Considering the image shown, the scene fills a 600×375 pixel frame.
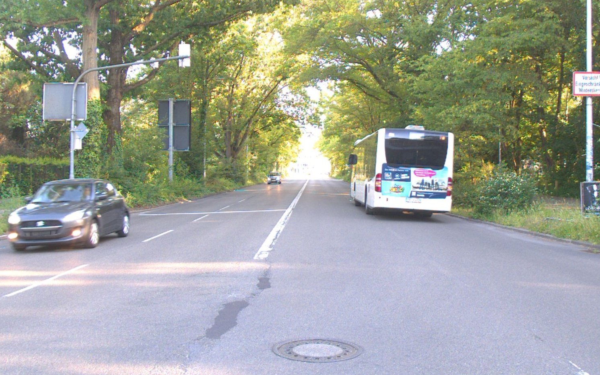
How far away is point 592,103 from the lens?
3185cm

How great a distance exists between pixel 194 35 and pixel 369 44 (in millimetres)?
15613

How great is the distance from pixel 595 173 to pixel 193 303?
30.1 metres

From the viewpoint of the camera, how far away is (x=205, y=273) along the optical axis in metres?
10.1

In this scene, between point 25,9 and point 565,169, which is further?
point 565,169

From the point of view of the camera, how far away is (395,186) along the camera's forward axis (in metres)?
20.4

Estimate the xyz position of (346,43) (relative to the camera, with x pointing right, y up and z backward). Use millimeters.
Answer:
(2775, 8150, -38459)

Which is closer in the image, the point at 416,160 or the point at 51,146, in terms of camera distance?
the point at 416,160

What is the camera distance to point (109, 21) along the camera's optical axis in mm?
33444

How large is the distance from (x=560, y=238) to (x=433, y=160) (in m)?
5.23

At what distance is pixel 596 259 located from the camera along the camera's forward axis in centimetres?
1210

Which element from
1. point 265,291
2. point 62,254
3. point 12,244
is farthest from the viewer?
point 12,244

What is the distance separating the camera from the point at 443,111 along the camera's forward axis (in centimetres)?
2600

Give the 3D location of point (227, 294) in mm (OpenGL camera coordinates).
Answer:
(-899, -1277, -8212)

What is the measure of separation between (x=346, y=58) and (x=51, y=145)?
79.2 ft

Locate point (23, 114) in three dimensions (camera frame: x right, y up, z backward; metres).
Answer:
(-20.59, 5.16, -49.05)

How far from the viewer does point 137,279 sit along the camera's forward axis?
31.3 feet

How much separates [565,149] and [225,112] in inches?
1374

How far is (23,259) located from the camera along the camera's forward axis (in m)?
12.6

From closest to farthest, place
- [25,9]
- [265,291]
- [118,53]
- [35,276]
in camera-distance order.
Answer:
[265,291] < [35,276] < [25,9] < [118,53]

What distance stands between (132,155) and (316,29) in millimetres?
18089

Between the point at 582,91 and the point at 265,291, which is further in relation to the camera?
the point at 582,91

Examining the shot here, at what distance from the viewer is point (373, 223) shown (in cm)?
1954
